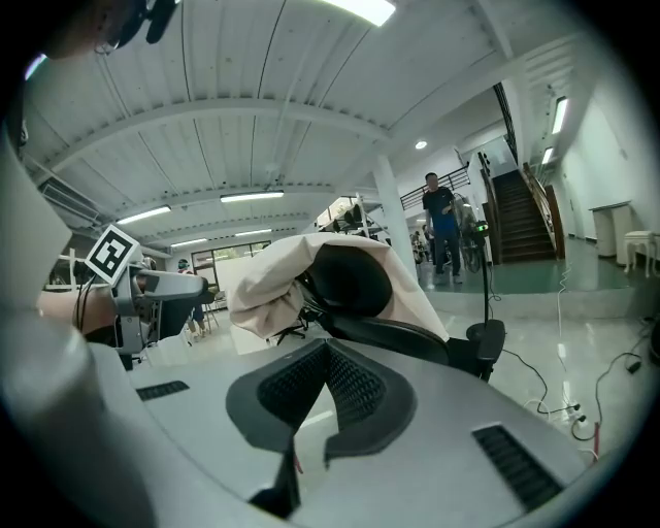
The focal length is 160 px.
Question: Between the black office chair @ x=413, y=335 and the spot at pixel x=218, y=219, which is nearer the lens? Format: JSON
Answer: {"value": "black office chair @ x=413, y=335"}

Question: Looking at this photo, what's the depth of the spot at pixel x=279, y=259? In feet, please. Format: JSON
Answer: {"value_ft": 0.7}

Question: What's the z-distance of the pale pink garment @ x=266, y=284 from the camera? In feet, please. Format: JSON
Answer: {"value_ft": 0.7}

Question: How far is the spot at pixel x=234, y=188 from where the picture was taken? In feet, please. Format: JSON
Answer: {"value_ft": 9.0}

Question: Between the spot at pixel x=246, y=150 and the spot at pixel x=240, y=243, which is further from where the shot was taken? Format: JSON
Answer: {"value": "spot at pixel x=240, y=243"}

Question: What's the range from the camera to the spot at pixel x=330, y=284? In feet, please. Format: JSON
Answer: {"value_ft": 1.0}

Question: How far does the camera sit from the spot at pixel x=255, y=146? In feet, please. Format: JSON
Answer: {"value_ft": 6.1}

